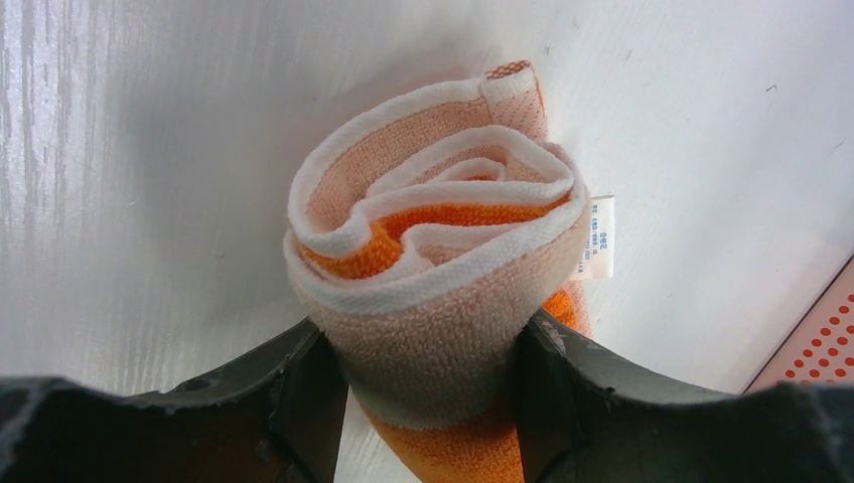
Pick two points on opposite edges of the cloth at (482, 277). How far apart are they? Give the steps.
True size ≈ 6.9 cm
Endpoints: (333, 346), (588, 230)
Size in the image = √((588 - 333)² + (346 - 230)²) = 280 px
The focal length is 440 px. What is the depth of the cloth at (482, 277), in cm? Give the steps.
Depth = focal length × true size / size in the image = 440 × 6.9 / 280 = 10.8 cm
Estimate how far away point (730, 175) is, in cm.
26.0
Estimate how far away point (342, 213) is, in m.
0.118
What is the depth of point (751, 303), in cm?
38.5
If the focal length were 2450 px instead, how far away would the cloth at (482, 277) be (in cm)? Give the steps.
Depth = focal length × true size / size in the image = 2450 × 6.9 / 280 = 60.4 cm
